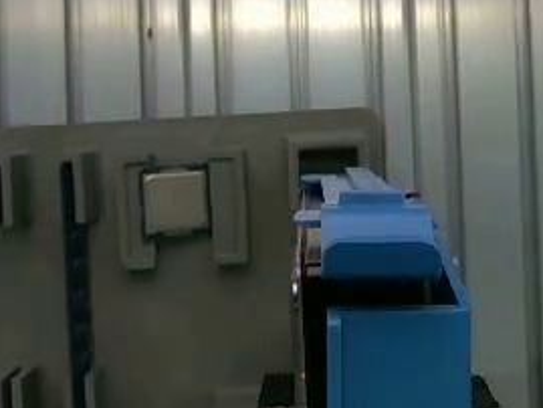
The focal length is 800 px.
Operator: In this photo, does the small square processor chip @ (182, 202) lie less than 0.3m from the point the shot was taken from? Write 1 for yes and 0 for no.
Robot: 0
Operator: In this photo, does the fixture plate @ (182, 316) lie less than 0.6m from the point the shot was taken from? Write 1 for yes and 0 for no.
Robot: 1
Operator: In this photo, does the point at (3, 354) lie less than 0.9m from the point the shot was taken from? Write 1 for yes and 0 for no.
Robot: 1
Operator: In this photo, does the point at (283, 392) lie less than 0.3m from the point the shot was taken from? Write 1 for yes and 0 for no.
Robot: 1
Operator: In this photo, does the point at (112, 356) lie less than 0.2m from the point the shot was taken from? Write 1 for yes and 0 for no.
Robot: 0
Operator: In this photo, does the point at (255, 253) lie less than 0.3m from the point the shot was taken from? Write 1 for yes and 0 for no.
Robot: 0
